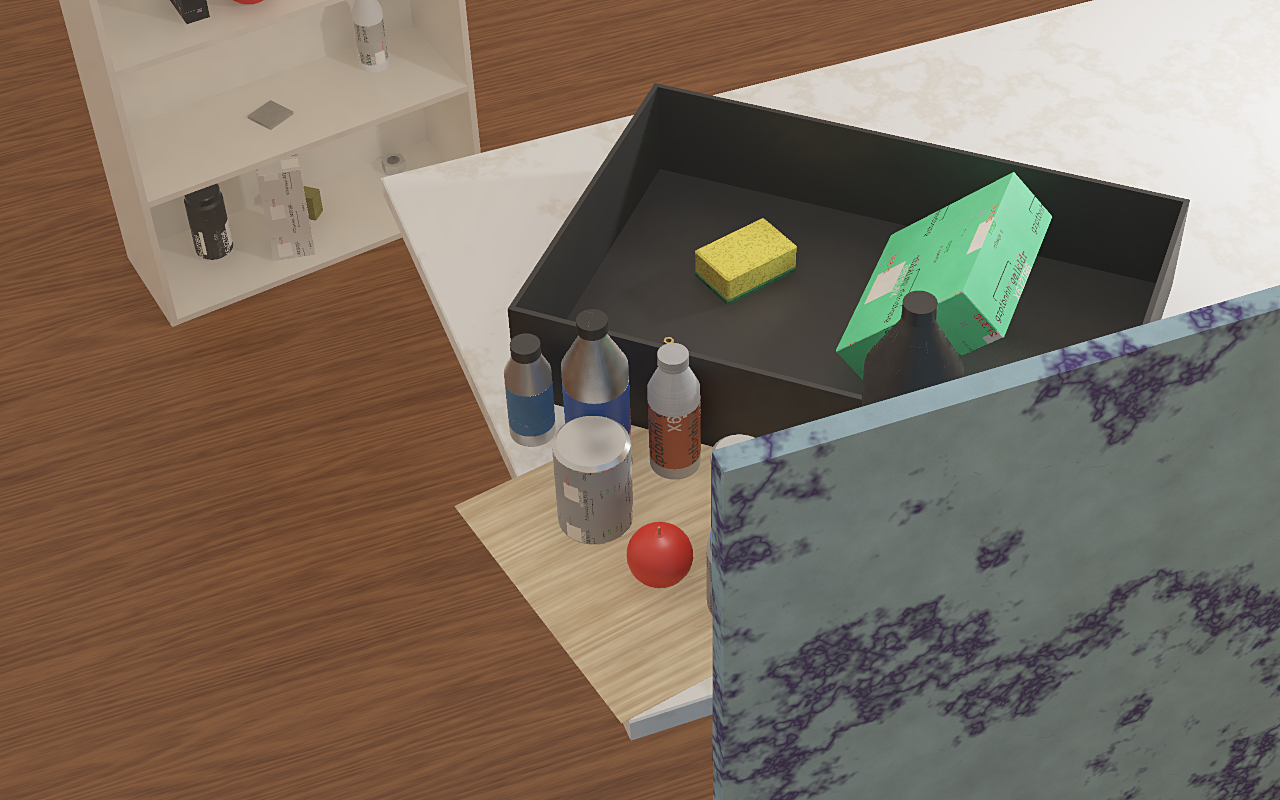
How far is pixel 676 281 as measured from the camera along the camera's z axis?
7.407 ft

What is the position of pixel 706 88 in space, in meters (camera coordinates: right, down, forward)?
(0.126, -0.589, 3.902)

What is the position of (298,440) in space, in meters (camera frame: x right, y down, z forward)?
(-0.541, 0.064, 3.274)

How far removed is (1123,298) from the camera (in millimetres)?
2219

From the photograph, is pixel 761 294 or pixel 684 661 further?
pixel 761 294

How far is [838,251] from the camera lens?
2.286 m

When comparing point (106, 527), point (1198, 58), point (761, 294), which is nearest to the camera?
point (761, 294)

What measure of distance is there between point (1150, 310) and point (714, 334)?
454 mm

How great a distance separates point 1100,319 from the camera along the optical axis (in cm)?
219.7

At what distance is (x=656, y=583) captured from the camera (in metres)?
1.927

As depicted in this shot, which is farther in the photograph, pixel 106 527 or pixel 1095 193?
pixel 106 527

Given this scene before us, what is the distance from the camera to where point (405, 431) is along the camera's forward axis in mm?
3282

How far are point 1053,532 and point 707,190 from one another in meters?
1.002

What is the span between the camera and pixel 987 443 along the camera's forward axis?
4.430 ft

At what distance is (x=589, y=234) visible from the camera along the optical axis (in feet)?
7.285

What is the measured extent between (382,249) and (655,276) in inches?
55.81

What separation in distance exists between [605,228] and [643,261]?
0.057m

